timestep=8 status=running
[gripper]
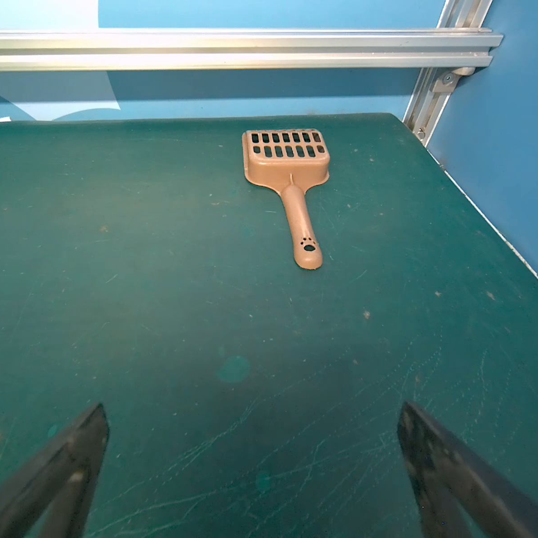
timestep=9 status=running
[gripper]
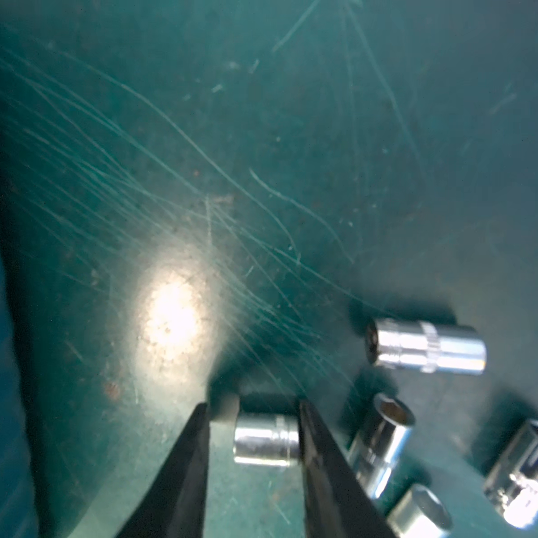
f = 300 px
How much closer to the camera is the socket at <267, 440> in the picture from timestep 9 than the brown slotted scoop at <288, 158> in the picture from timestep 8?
21.8 centimetres.
